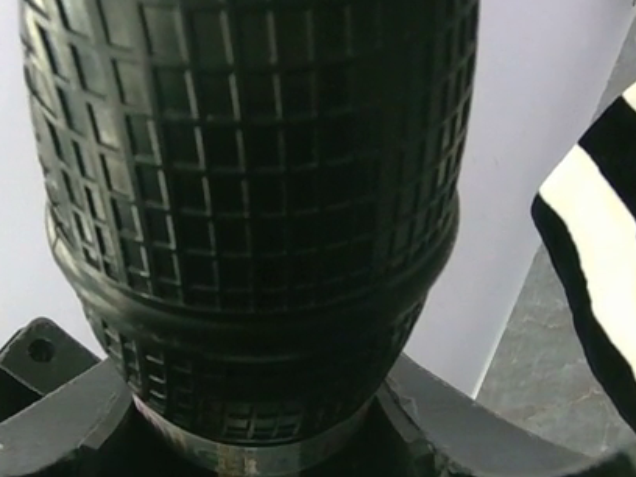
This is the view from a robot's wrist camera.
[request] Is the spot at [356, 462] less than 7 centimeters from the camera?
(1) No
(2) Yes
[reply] 1
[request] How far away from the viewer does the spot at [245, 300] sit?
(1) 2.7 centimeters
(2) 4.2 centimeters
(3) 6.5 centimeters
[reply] 3
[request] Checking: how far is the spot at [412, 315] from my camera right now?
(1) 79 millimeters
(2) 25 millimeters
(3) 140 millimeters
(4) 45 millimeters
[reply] 1
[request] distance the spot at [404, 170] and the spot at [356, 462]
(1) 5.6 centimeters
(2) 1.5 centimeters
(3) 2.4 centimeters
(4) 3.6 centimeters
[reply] 1
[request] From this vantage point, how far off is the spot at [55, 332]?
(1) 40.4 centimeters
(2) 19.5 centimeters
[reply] 2
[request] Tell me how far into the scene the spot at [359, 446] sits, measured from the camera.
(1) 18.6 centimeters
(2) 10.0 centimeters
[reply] 2
